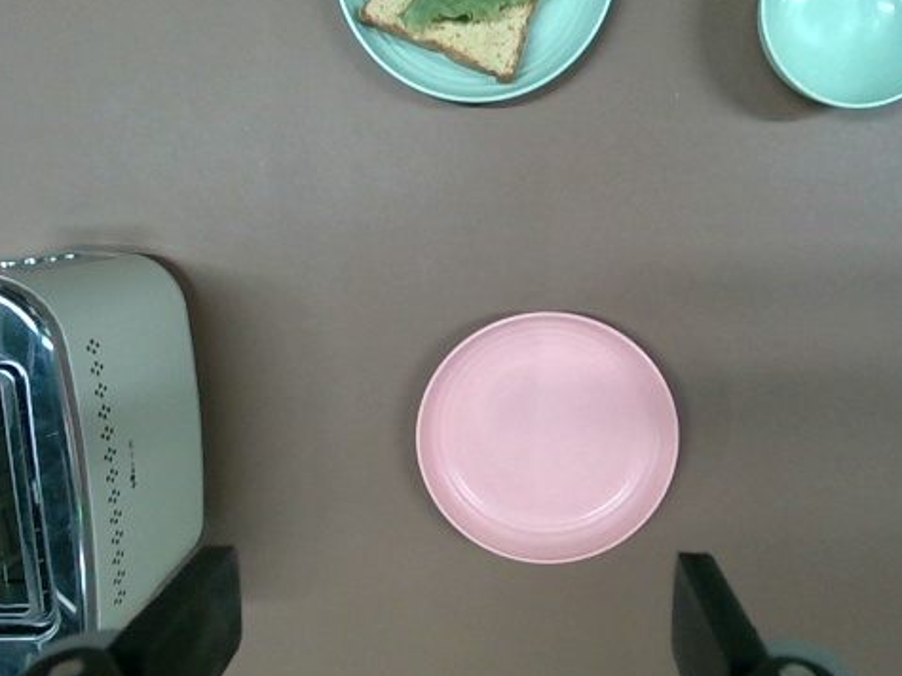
(1) Along the direction of approach, how far does the toaster near column 46, row 395 lie ahead of the tips (millimetres)?
Solution: approximately 236 millimeters
(2) Is the round pale pink plate near column 547, row 437 further left than the gripper is?
Solution: no
(3) Work out how far left or right the toaster near column 46, row 395 is from the claw. I need it in millimetres.
Solution: 242 millimeters left
